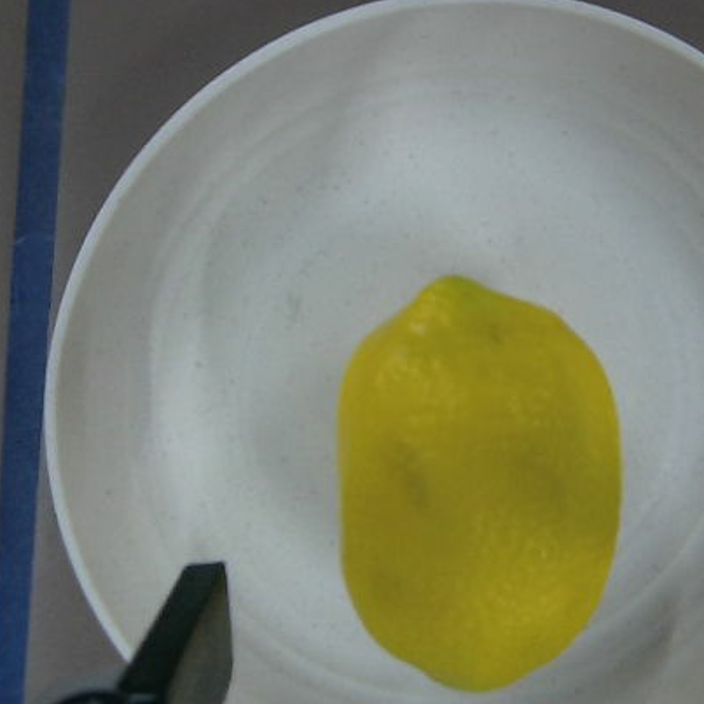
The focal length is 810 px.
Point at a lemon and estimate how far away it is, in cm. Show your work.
Location: (479, 434)
Opposite edges: (341, 483), (621, 483)
Span in the image = 621 - 341 = 280 px
Real span ≈ 5.5 cm
Distance = focal length * real span / span in the image = 810 * 5.5 / 280 = 15.9 cm
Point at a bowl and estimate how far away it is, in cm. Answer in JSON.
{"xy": [537, 145], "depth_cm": 20.2}
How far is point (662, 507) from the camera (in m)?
0.217
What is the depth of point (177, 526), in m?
0.204
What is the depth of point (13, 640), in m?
0.215
